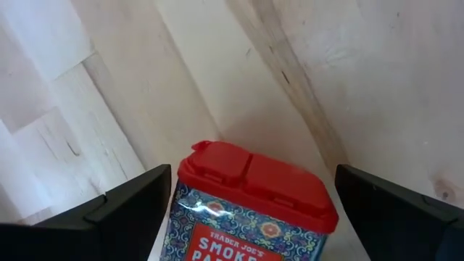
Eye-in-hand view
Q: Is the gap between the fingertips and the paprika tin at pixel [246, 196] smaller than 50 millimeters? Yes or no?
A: yes
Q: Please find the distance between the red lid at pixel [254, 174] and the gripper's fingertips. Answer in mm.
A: ~14 millimeters
